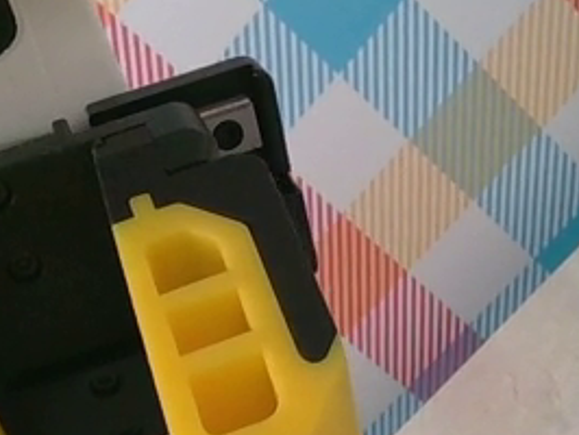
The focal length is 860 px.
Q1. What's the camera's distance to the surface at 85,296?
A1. Around 157 millimeters

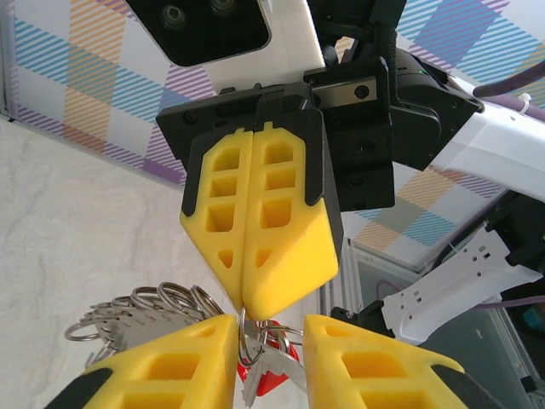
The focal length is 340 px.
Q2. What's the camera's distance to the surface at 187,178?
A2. Around 122 millimeters

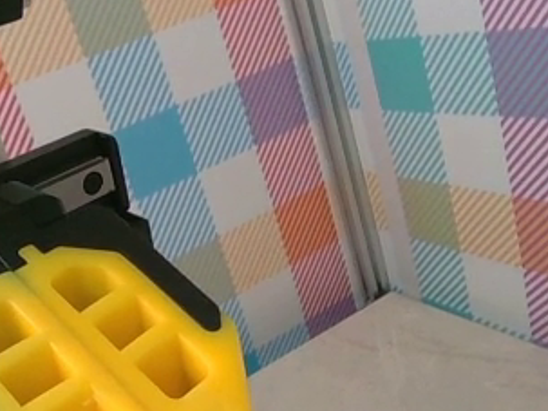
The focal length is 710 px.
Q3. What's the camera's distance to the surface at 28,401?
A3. Around 110 millimeters

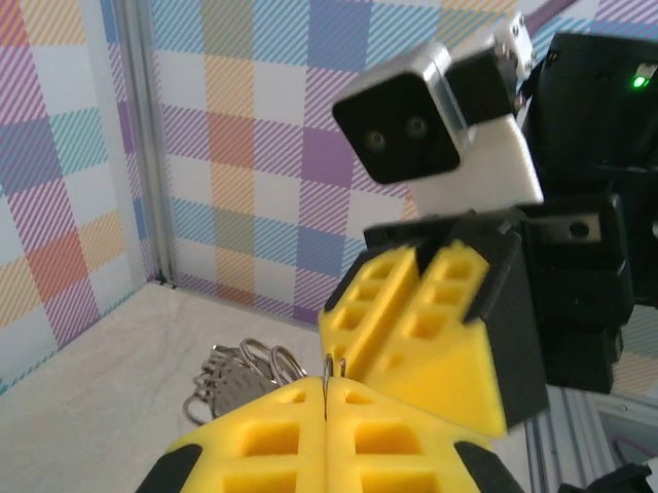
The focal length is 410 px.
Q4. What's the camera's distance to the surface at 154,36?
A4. Around 651 millimeters

